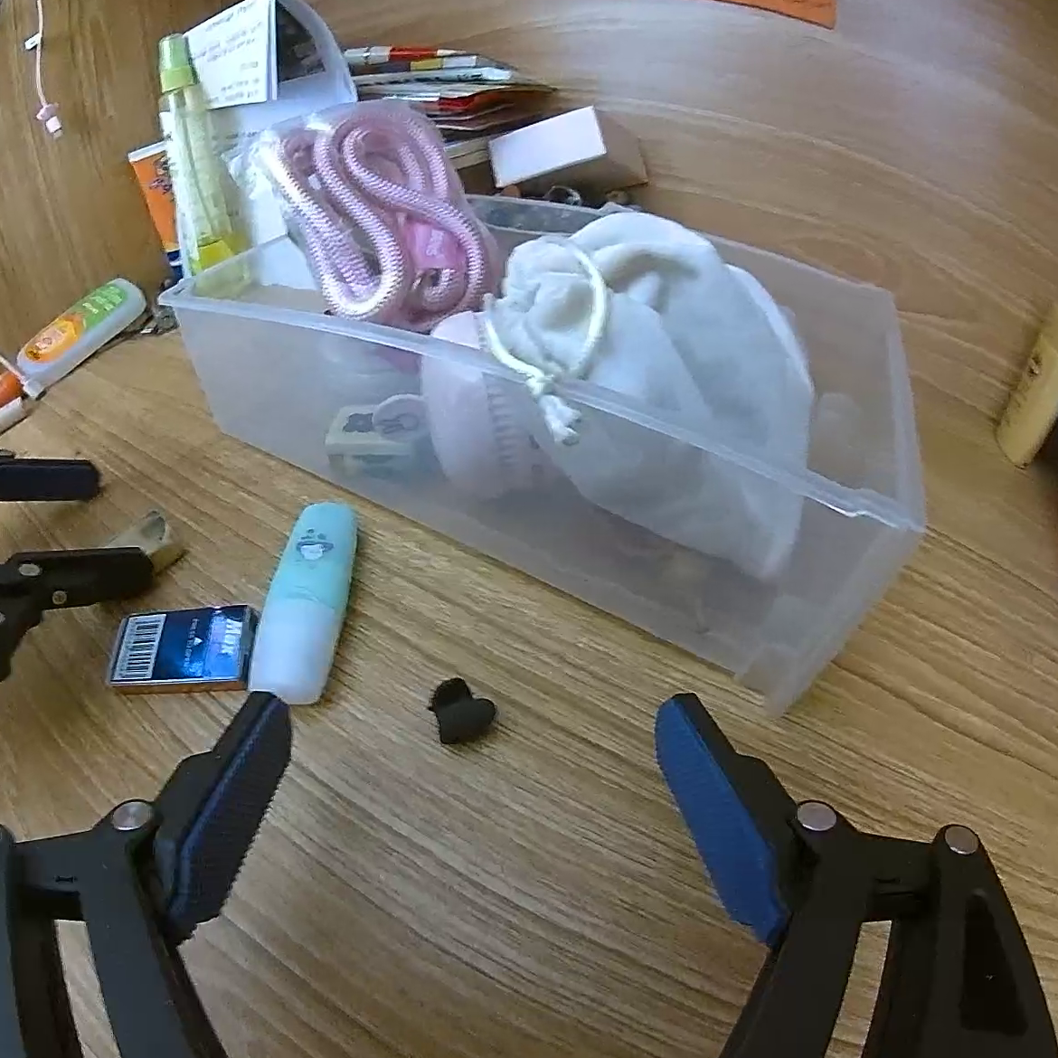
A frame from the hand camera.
> I'm trying to figure out if the blue Max staple box or the white drawstring pouch is closer to the camera. Which?
The white drawstring pouch
> Find the true width of the small black clip. Measure in centimeters.
About 1.5 centimetres
> For this image, determine the depth of the mint tube. Measure in centimeters.
About 15.3 centimetres
